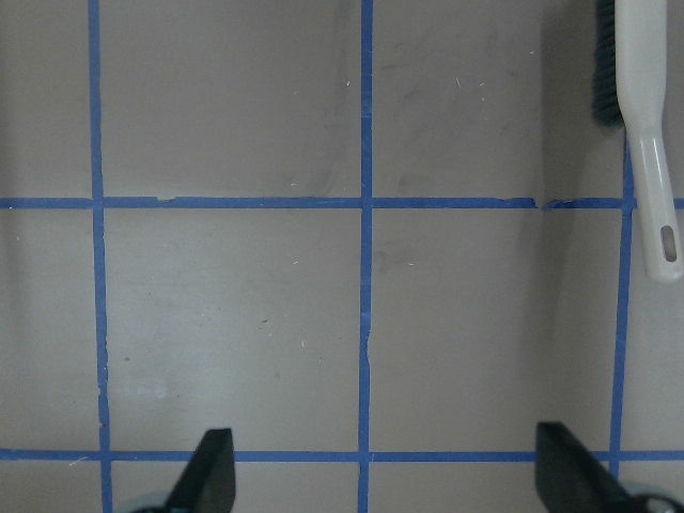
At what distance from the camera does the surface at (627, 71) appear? The depth is 38.7 centimetres.
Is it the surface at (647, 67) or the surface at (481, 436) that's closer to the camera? The surface at (647, 67).
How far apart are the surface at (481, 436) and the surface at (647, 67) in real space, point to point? Somewhere around 34.5 centimetres.
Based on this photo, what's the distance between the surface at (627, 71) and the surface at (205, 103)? It's about 35.0 centimetres.
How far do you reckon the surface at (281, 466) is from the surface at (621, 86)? About 44.3 centimetres.
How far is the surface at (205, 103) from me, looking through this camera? About 44.2 centimetres from the camera.
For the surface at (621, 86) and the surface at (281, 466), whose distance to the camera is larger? My answer is the surface at (281, 466).
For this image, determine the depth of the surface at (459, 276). Roughly 45.6 centimetres from the viewpoint.
